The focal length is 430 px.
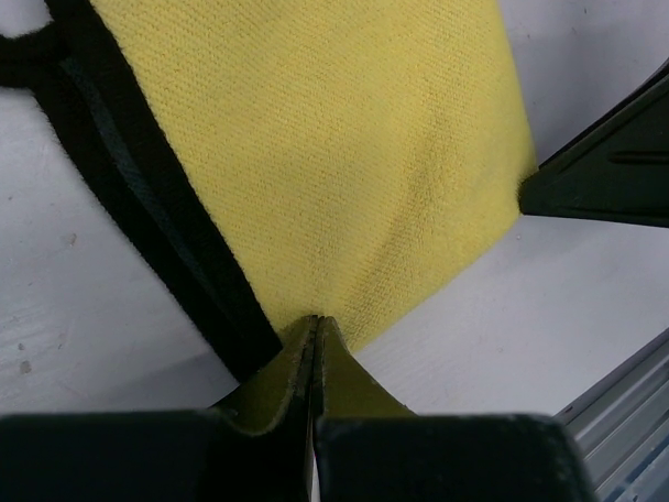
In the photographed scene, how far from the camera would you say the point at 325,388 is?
0.282 feet

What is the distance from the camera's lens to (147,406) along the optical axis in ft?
0.438

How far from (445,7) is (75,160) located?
13.4cm

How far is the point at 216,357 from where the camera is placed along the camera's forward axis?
142 mm

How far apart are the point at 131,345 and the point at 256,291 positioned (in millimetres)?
40

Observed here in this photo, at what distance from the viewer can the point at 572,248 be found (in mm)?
229

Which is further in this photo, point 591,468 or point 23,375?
point 591,468

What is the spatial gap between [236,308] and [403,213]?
69 mm

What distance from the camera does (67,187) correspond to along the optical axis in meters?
0.117

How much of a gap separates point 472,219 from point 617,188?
2.17 inches

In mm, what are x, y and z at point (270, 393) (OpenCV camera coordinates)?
(-12, 28, 83)

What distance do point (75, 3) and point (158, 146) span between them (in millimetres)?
39

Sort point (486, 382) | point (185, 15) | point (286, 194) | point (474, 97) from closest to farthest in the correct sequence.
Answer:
point (185, 15)
point (286, 194)
point (474, 97)
point (486, 382)

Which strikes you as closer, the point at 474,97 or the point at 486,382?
the point at 474,97

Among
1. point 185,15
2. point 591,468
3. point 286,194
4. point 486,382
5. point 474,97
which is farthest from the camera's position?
point 591,468

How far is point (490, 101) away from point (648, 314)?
0.680 ft

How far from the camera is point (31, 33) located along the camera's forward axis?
109 mm

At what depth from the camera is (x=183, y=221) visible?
126 millimetres

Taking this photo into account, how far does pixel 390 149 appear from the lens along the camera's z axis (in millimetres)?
153

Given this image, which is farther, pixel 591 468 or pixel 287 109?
pixel 591 468

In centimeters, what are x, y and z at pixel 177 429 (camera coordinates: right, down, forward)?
(-1.2, 1.4, 3.3)

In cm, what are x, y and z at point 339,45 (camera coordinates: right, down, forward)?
(0.2, -6.7, 14.0)

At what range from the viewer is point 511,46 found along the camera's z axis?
0.191 meters
